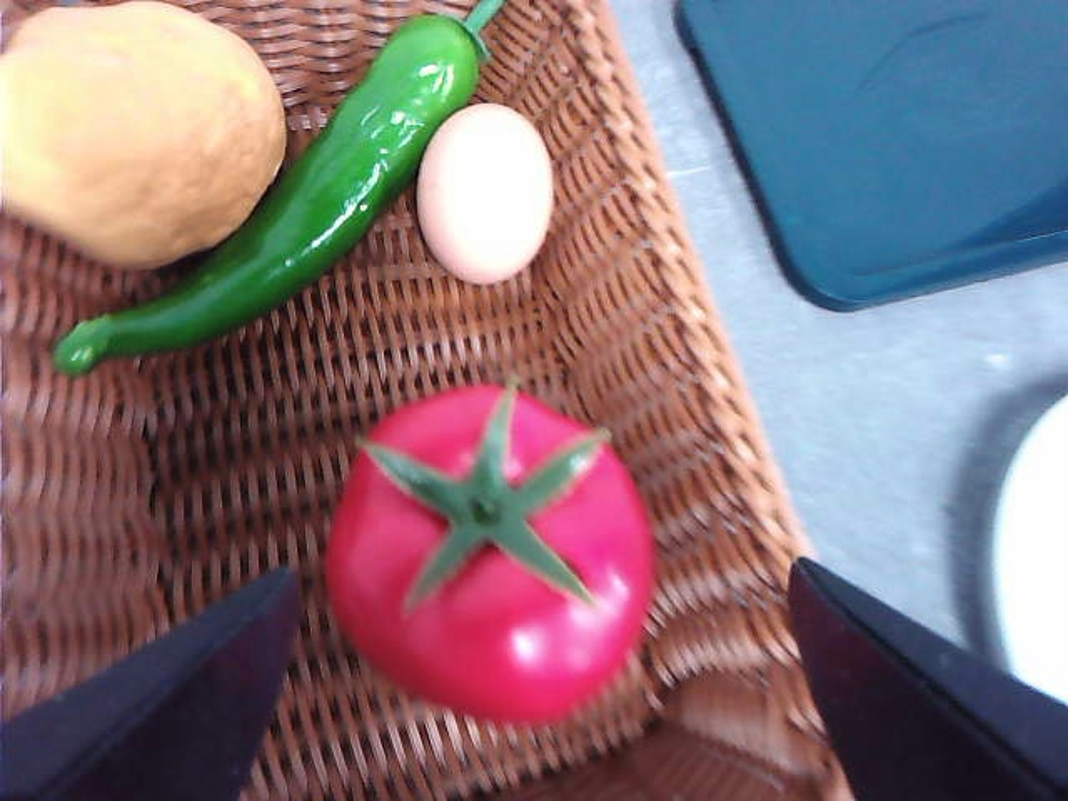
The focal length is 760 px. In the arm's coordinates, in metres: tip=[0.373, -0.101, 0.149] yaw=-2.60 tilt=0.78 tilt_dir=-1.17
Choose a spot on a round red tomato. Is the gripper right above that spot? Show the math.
Round red tomato: at (488, 559)
Going straight down, the gripper lands at: (523, 621)
Gap right in the picture ~ -0.008 m
Gap up in the picture ~ 0.012 m
Picture right, in the arm's axes = (cos(yaw), sin(yaw)) = (cos(-2.60), sin(-2.60)) = (-0.857, -0.516)
Picture up, in the arm's axes = (-sin(yaw), cos(yaw)) = (0.516, -0.857)
Move = gap right * picture right + gap up * picture up = -0.008 * (-0.857, -0.516) + 0.012 * (0.516, -0.857) = (0.013, -0.006) m
Target = tip + move = (0.373, -0.101) + (0.013, -0.006) = (0.386, -0.107) m
Length of the move = sqrt(0.013**2 + (-0.006)**2) = 0.014 m
Lined up (within 0.02 m)? 0.014 < 0.02, so yes
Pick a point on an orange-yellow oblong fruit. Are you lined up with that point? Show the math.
Orange-yellow oblong fruit: at (136, 125)
Going straight down, the gripper lands at: (523, 621)
Gap right in the picture ~ -0.097 m
Gap up in the picture ~ 0.113 m
Picture right, in the arm's axes = (cos(yaw), sin(yaw)) = (cos(-2.60), sin(-2.60)) = (-0.857, -0.516)
Picture up, in the arm's axes = (-sin(yaw), cos(yaw)) = (0.516, -0.857)
Move = gap right * picture right + gap up * picture up = -0.097 * (-0.857, -0.516) + 0.113 * (0.516, -0.857) = (0.141, -0.047) m
Target = tip + move = (0.373, -0.101) + (0.141, -0.047) = (0.514, -0.148) m
Length of the move = sqrt(0.141**2 + (-0.047)**2) = 0.149 m
Lined up (within 0.02 m)? 0.149 >= 0.02, so no
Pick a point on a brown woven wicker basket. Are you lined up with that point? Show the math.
Brown woven wicker basket: at (668, 357)
Going straight down, the gripper lands at: (523, 621)
Gap right in the picture ~ 0.044 m
Gap up in the picture ~ 0.076 m
Picture right, in the arm's axes = (cos(yaw), sin(yaw)) = (cos(-2.60), sin(-2.60)) = (-0.857, -0.516)
Picture up, in the arm's axes = (-sin(yaw), cos(yaw)) = (0.516, -0.857)
Move = gap right * picture right + gap up * picture up = 0.044 * (-0.857, -0.516) + 0.076 * (0.516, -0.857) = (0.002, -0.088) m
Target = tip + move = (0.373, -0.101) + (0.002, -0.088) = (0.375, -0.189) m
Length of the move = sqrt(0.002**2 + (-0.088)**2) = 0.088 m
Lined up (within 0.02 m)? 0.088 >= 0.02, so no
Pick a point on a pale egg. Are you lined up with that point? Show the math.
Pale egg: at (486, 191)
Going straight down, the gripper lands at: (523, 621)
Gap right in the picture ~ -0.010 m
Gap up in the picture ~ 0.130 m
Picture right, in the arm's axes = (cos(yaw), sin(yaw)) = (cos(-2.60), sin(-2.60)) = (-0.857, -0.516)
Picture up, in the arm's axes = (-sin(yaw), cos(yaw)) = (0.516, -0.857)
Move = gap right * picture right + gap up * picture up = -0.010 * (-0.857, -0.516) + 0.130 * (0.516, -0.857) = (0.076, -0.106) m
Target = tip + move = (0.373, -0.101) + (0.076, -0.106) = (0.449, -0.207) m
Length of the move = sqrt(0.076**2 + (-0.106)**2) = 0.130 m
Lined up (within 0.02 m)? 0.130 >= 0.02, so no
